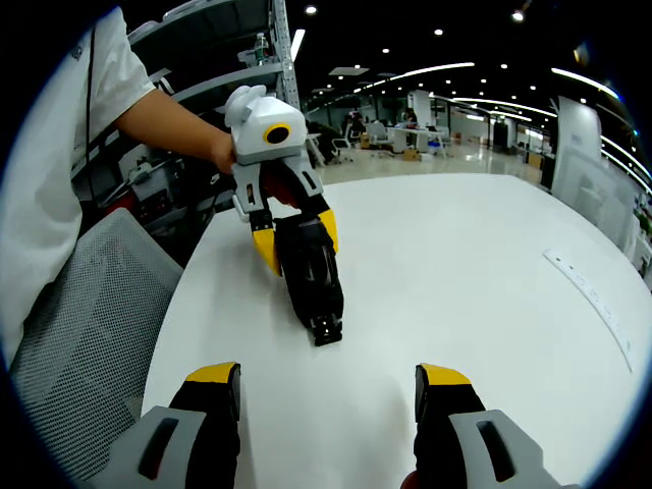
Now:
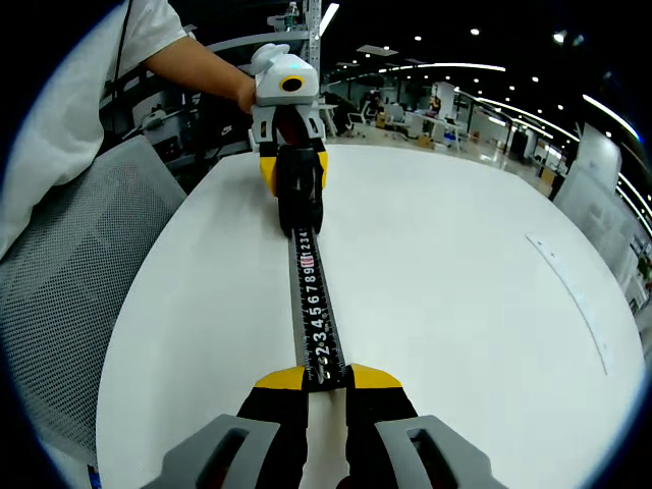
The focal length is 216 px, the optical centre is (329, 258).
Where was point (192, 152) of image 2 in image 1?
[183, 205]
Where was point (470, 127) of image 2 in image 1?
[451, 130]
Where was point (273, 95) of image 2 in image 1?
[257, 150]
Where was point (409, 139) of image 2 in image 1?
[395, 154]
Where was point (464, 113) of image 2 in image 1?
[442, 117]
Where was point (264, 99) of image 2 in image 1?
[246, 156]
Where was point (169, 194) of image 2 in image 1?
[163, 269]
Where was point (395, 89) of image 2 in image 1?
[372, 106]
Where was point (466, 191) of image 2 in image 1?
[475, 214]
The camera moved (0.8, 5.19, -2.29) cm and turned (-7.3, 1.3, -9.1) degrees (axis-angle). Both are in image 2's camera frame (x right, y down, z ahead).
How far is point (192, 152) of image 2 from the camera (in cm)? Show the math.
Same point in image 1: (183, 205)
Lens distortion: too large to triangulate
Estimated depth ≈ 95.4 cm
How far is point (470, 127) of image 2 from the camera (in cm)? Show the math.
Same point in image 1: (451, 130)
Lens distortion: too large to triangulate
Estimated depth ≈ 379.3 cm
